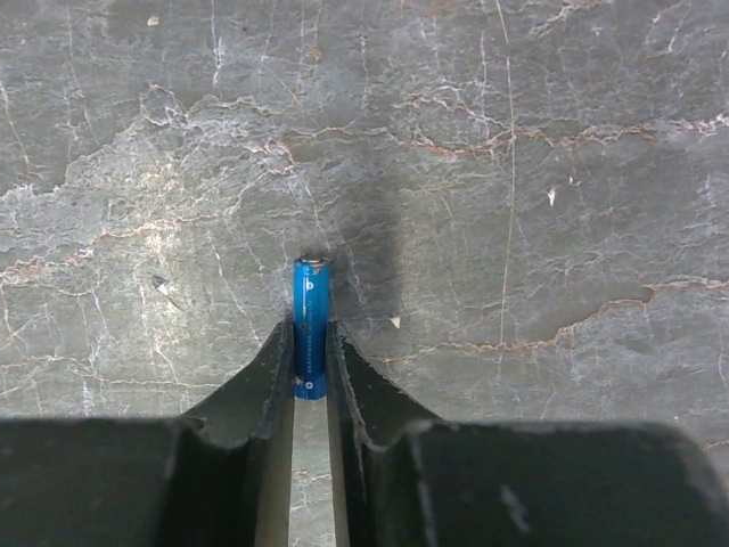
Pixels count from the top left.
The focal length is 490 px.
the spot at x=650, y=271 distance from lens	0.15 m
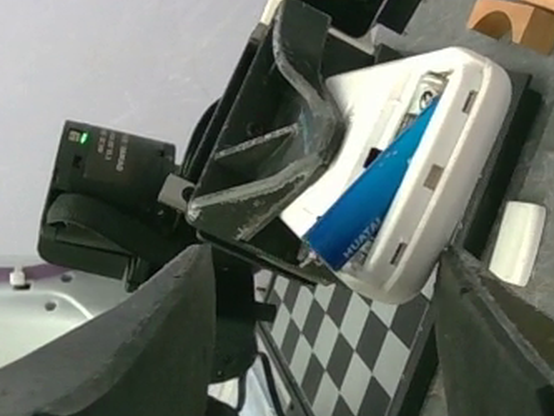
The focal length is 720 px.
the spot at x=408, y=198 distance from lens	0.14 m
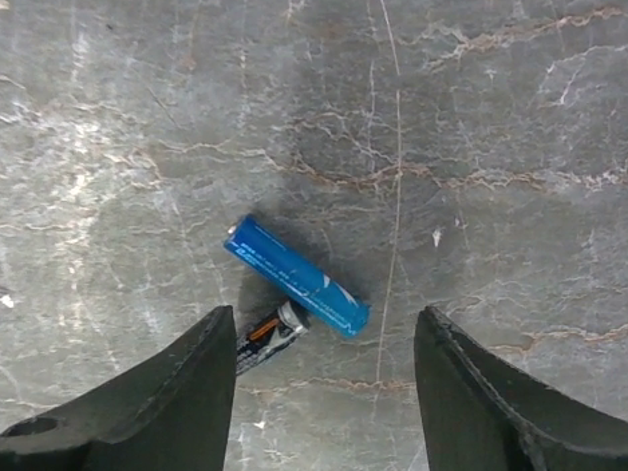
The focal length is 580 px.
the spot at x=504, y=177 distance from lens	0.15 m
